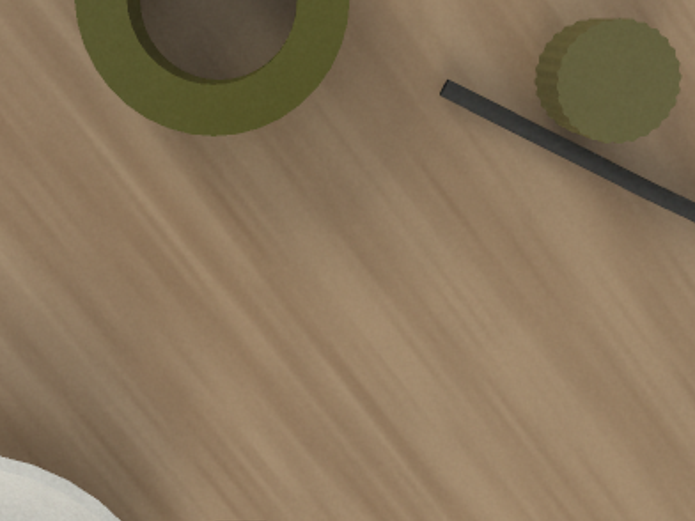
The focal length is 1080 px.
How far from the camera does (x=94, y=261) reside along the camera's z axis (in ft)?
0.750

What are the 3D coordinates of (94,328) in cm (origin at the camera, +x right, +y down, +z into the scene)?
(-5.5, 1.5, 23.2)

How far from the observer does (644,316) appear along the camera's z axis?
23.8 cm

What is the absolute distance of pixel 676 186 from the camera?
23.2 cm

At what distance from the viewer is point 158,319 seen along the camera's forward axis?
23.2 cm

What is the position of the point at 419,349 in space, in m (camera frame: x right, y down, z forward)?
(0.015, 0.019, 0.237)

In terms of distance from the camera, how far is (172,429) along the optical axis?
0.238 meters

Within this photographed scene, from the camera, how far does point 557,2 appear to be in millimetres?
222

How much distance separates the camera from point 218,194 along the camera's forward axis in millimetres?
227

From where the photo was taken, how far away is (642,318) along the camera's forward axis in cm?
23.8
